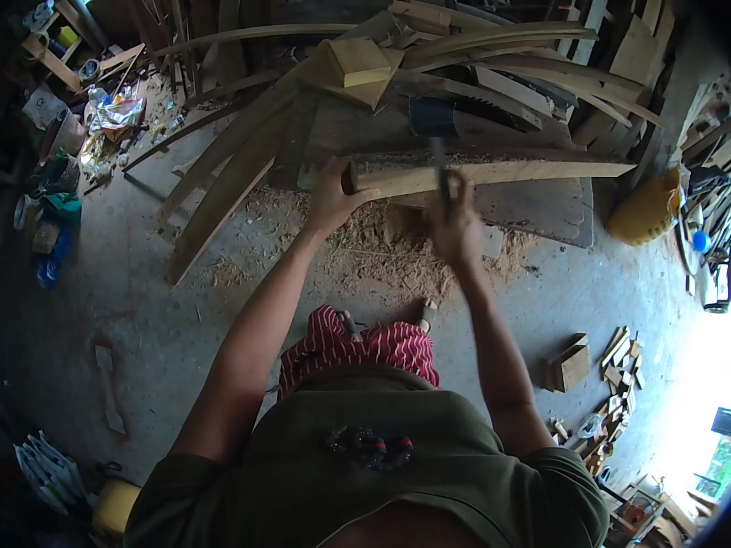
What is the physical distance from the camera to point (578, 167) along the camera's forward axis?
0.447m

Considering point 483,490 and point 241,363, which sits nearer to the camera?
point 483,490

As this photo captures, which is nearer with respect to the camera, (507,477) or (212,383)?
(507,477)

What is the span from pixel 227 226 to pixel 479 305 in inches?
50.81

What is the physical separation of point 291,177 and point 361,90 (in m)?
0.235

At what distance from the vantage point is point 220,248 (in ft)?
4.229

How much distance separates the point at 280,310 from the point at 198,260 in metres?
1.175

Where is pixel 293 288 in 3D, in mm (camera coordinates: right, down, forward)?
(-95, 19, 364)

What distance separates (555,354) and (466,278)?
148.5cm

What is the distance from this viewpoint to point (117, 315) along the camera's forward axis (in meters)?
1.190

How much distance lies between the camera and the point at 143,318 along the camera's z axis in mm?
1223

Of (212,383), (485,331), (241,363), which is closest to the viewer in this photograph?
(212,383)

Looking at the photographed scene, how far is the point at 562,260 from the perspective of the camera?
1416 millimetres

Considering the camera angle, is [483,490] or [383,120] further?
[383,120]

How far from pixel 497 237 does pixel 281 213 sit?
3.532 ft

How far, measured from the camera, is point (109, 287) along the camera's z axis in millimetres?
1189

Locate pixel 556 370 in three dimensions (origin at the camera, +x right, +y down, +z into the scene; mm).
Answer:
(1085, 537, 1245)

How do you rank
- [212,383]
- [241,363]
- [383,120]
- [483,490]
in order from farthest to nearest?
[383,120] → [241,363] → [212,383] → [483,490]

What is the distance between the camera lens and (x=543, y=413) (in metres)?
1.360

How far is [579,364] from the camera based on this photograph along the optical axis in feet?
3.859

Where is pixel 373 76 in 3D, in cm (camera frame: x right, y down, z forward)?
(2.0, -39.9, 46.6)

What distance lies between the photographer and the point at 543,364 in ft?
4.376

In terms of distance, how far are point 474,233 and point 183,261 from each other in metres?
1.233
